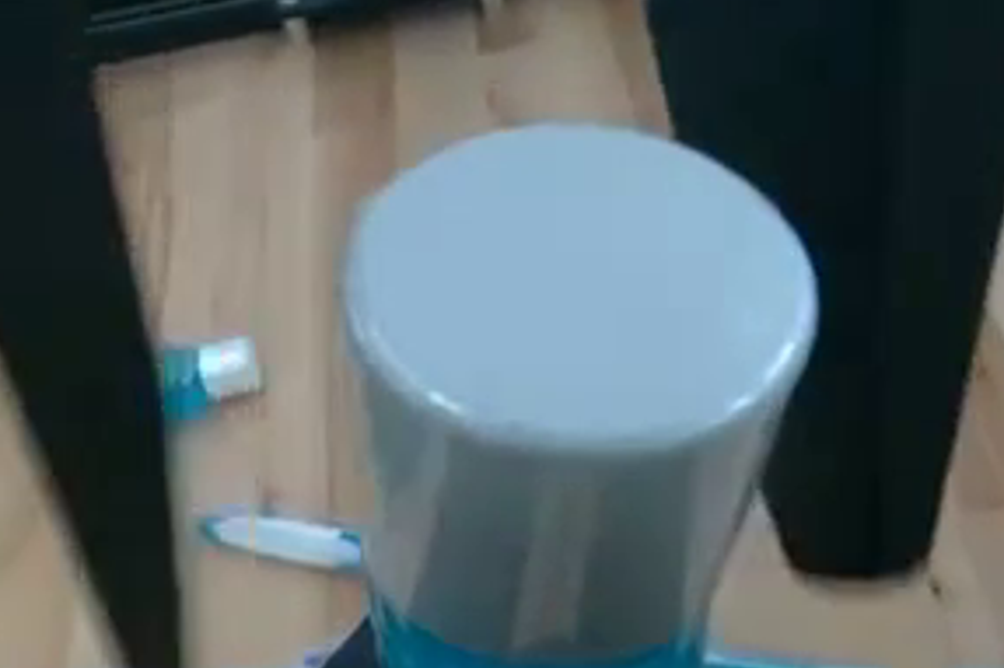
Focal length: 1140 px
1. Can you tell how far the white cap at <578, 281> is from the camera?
around 52mm
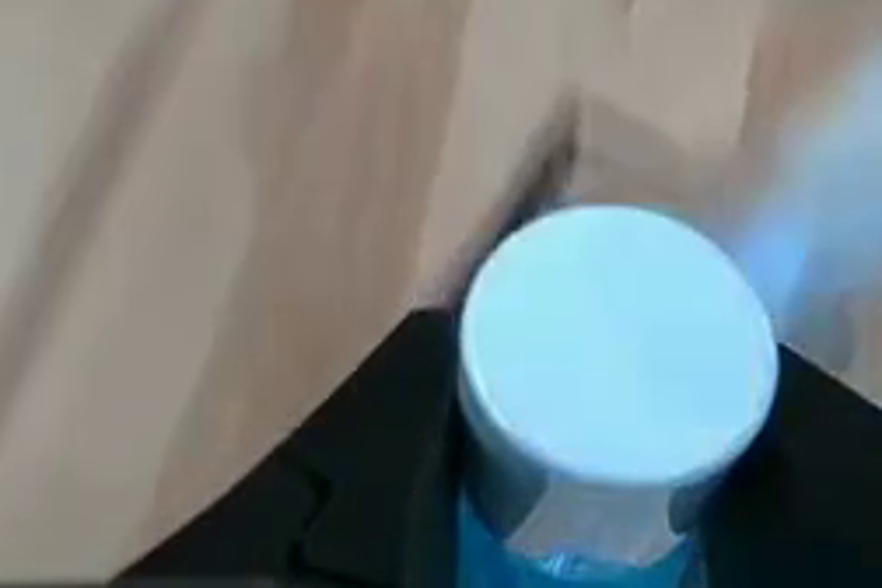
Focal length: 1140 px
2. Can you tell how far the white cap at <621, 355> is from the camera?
around 81mm
